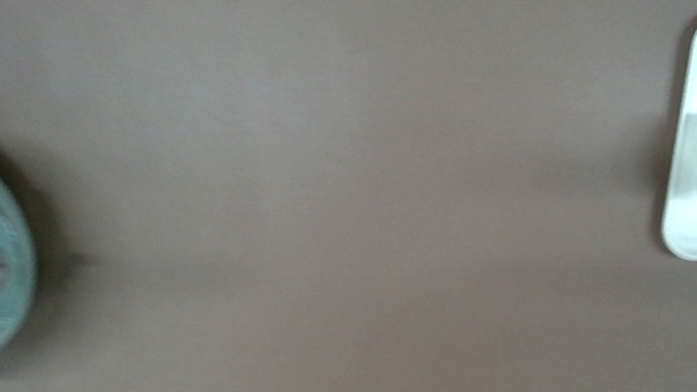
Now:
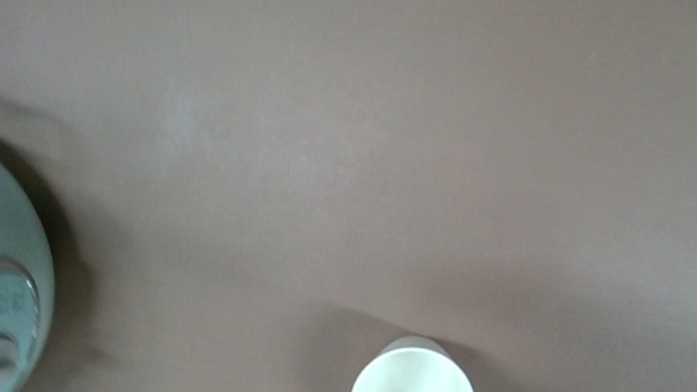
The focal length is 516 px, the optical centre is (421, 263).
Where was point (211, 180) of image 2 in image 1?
[101, 89]
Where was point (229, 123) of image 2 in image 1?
[95, 36]
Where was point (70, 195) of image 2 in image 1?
[2, 138]
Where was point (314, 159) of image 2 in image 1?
[173, 43]
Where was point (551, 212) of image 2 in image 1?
[378, 22]
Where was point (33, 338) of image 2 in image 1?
[15, 246]
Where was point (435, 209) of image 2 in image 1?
[283, 53]
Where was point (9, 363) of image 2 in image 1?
[3, 265]
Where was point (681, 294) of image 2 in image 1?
[511, 57]
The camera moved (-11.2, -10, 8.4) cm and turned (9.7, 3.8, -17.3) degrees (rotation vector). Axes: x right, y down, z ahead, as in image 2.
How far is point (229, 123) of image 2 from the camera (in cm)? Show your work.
Match in image 1: (95, 36)
Lens distortion: small
Without the rotation = (95, 36) rotated by (-9.7, -3.8, 17.3) degrees = (140, 40)
Shift in x = 140 - 229 = -89 px
Pixels from centre = 140 - 421 = -281 px
Depth = (focal length · move right - pixels from centre · move ahead) / shift = (516 · (-11.2) - (-281) · 8.4) / (-89) = (-5779.2 - (-2360.4)) / (-89) = -3418.8 / (-89) = 38.4 cm
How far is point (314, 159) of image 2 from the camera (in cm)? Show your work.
Match in image 1: (173, 43)
Lens distortion: small
Without the rotation = (173, 43) rotated by (-9.7, -3.8, 17.3) degrees = (210, 69)
Shift in x = 210 - 314 = -104 px
Pixels from centre = 210 - 421 = -211 px
Depth = (focal length · move right - pixels from centre · move ahead) / shift = (516 · (-11.2) - (-211) · 8.4) / (-104) = (-5779.2 - (-1772.4)) / (-104) = -4006.8 / (-104) = 38.5 cm
